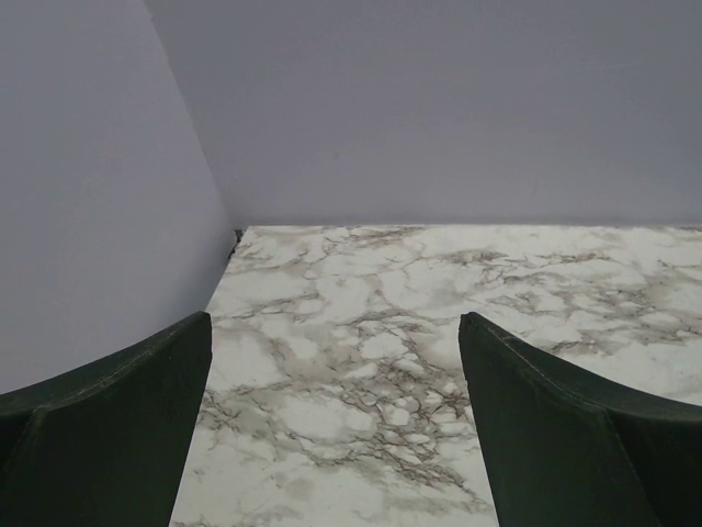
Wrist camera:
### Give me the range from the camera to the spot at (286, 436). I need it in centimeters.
~46.9 cm

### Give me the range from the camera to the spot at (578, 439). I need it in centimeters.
~7.1 cm

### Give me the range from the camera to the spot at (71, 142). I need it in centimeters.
~43.5 cm

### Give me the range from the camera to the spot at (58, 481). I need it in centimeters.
~7.1 cm

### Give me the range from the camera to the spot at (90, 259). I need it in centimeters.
~45.8 cm

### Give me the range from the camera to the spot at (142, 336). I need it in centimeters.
~54.1 cm

